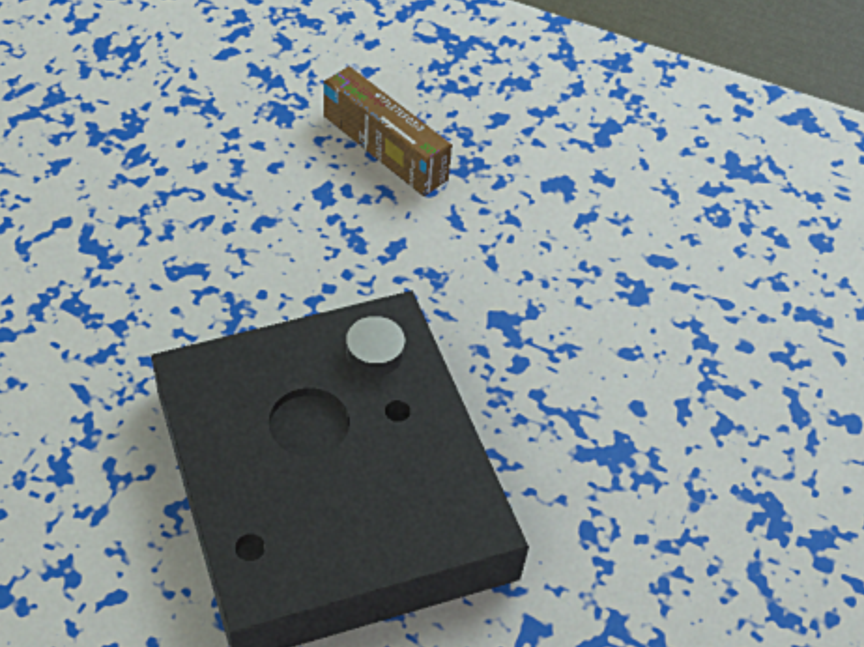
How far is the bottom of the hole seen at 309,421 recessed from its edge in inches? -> 0.2 inches
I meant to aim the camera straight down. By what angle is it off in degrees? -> 38°
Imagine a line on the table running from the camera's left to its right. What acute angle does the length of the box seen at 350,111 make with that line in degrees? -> 46°
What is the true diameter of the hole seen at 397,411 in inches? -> 0.4 inches
